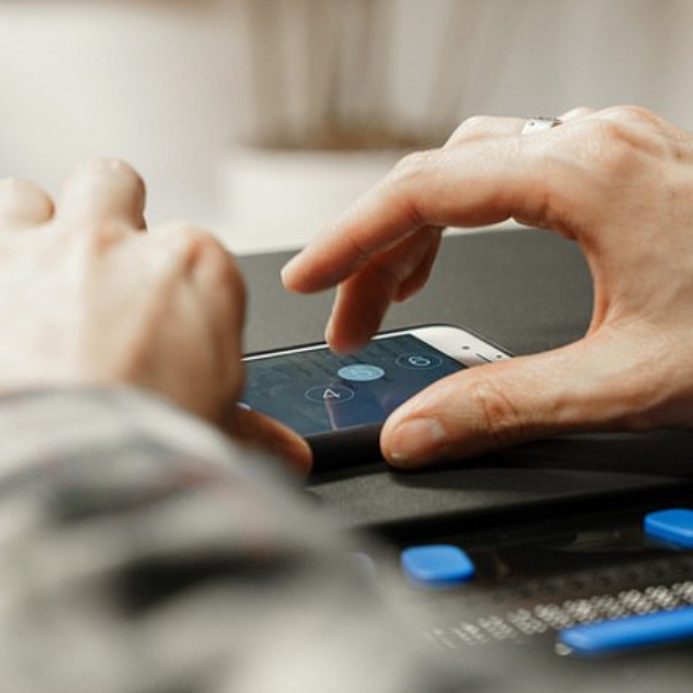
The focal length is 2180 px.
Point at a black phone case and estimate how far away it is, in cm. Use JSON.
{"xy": [356, 436], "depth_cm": 58.3}
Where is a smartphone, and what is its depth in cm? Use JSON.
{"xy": [356, 387], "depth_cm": 62.7}
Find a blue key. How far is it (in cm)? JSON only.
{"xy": [436, 565], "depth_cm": 51.9}
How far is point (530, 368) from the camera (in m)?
0.598
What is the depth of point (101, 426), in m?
0.391
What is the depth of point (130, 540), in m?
0.372
